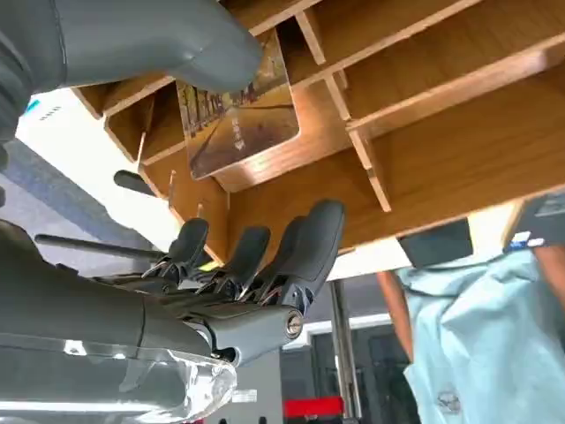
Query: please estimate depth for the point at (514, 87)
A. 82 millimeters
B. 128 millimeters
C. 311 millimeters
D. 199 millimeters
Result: D
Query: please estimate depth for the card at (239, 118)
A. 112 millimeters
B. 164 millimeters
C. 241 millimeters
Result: B
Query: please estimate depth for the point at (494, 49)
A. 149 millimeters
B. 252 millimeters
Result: A
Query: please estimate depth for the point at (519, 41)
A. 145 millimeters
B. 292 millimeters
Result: A
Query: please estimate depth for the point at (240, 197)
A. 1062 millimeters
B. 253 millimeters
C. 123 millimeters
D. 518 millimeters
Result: B
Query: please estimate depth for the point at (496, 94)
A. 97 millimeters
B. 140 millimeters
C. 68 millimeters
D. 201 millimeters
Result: D
